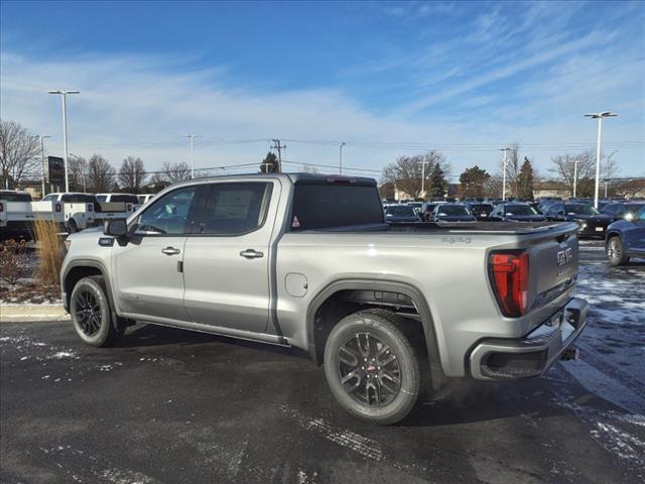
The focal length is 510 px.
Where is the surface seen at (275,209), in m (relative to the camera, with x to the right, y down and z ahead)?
(-0.39, -0.27, 4.27)

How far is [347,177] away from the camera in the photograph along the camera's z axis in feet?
16.3

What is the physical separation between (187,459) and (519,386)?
2.84m

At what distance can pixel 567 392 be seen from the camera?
4.32m

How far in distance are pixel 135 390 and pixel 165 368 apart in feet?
1.88

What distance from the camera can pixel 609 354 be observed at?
5281mm

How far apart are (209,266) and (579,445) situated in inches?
124

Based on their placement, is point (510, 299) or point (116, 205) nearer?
point (510, 299)

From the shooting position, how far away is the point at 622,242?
38.1ft

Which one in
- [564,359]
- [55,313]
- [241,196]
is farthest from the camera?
[55,313]

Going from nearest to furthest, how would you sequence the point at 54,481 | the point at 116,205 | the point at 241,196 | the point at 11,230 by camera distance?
the point at 54,481, the point at 241,196, the point at 11,230, the point at 116,205

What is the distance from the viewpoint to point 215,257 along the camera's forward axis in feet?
14.6

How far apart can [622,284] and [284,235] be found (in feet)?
25.6

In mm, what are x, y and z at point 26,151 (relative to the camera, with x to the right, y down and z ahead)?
(-30899, -9422, 53406)

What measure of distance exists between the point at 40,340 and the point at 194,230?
295cm

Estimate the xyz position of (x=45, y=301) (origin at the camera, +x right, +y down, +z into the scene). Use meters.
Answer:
(-4.24, 0.92, 7.84)

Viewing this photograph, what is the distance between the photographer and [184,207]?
4.94m

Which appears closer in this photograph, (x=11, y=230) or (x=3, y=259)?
(x=3, y=259)

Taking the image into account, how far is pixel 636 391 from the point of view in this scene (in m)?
4.30

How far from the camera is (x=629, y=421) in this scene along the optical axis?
373 cm

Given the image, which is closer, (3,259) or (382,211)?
(382,211)

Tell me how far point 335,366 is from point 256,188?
166 centimetres

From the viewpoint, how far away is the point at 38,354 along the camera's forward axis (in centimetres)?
563
